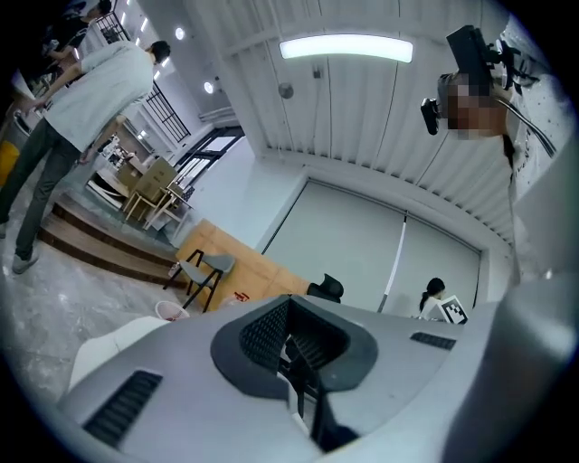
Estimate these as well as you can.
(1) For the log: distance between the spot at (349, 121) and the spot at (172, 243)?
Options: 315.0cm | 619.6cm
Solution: 315.0cm
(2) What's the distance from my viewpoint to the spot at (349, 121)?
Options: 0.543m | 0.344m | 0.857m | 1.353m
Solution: 1.353m
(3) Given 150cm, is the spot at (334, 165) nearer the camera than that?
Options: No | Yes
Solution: No
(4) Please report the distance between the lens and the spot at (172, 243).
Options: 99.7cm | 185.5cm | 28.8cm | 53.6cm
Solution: 185.5cm
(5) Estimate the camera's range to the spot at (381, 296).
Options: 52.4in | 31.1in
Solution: 52.4in
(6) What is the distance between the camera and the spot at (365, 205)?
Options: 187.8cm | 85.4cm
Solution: 187.8cm
